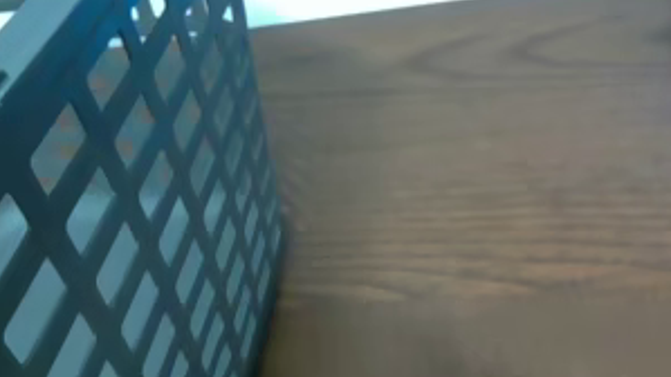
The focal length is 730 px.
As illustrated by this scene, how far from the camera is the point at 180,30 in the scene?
260mm

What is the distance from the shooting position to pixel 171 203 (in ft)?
0.848

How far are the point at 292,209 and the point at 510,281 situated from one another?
0.157m

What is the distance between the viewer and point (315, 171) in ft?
1.731

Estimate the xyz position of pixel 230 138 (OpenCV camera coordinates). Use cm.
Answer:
(-4.7, -2.2, 32.1)

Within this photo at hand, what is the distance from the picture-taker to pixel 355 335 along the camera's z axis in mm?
415

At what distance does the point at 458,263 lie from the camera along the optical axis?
1.448 ft

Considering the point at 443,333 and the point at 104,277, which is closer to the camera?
the point at 104,277

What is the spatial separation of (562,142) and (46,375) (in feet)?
1.312

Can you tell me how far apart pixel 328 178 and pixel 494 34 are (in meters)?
0.209

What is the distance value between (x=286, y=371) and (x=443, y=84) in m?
0.278

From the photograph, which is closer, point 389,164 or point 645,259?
point 645,259

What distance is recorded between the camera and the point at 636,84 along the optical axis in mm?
536

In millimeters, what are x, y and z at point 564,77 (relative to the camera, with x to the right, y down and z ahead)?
(172, -84, 556)

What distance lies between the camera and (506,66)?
0.580m

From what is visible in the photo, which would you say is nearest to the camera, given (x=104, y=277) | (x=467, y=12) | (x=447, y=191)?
(x=104, y=277)

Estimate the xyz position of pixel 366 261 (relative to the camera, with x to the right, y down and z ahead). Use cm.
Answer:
(1.9, 4.6, 45.5)

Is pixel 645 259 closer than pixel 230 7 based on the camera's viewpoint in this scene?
No

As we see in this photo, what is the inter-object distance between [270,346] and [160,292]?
17.7 centimetres

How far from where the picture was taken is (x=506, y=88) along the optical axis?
1.837ft

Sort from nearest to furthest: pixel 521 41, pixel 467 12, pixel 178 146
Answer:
1. pixel 178 146
2. pixel 521 41
3. pixel 467 12

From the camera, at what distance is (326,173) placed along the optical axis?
52.3 centimetres

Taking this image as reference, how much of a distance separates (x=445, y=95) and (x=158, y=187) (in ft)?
1.155
